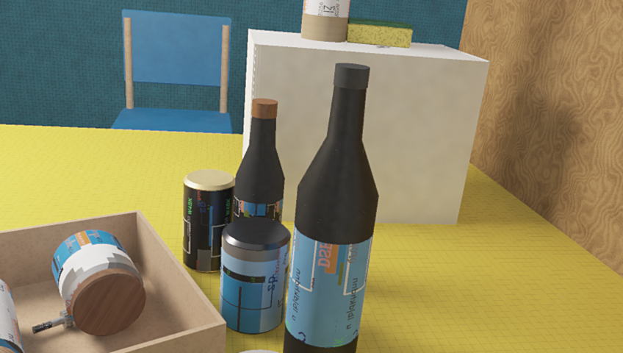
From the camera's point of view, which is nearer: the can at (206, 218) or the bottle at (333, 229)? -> I'd say the bottle.
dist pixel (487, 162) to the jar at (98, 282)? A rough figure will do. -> roughly 89 cm
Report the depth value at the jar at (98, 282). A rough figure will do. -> 51 cm or so.
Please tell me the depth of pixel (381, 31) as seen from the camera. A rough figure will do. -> Roughly 87 cm from the viewpoint.
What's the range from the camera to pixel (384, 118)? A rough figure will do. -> It's about 81 cm away.
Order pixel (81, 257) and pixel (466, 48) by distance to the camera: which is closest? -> That would be pixel (81, 257).
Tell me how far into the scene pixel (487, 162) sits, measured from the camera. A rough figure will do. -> Approximately 116 cm.
